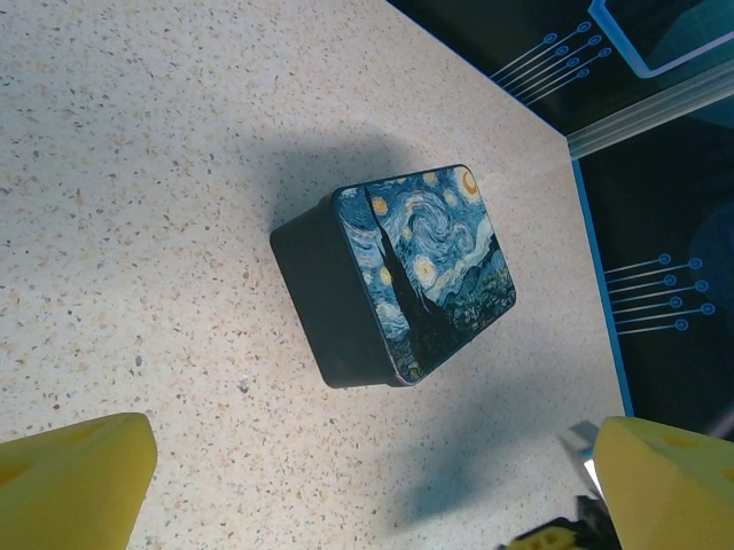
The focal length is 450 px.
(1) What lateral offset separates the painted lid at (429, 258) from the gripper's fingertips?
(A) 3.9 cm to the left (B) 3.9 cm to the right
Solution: (B)
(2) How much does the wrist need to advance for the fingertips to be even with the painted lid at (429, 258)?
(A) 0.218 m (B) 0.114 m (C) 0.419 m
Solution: (A)
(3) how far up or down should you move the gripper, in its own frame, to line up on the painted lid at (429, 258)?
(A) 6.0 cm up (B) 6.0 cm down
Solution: (B)
